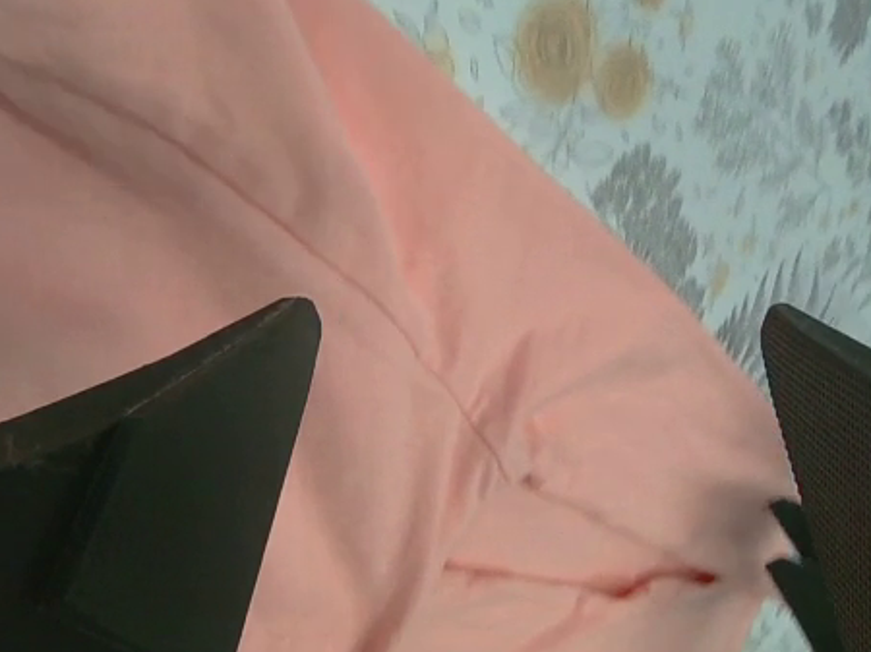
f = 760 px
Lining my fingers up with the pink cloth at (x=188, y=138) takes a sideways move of 0.080 m to the left.
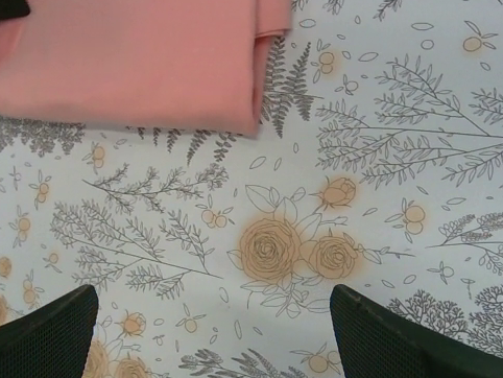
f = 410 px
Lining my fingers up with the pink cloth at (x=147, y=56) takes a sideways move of 0.046 m to the left.
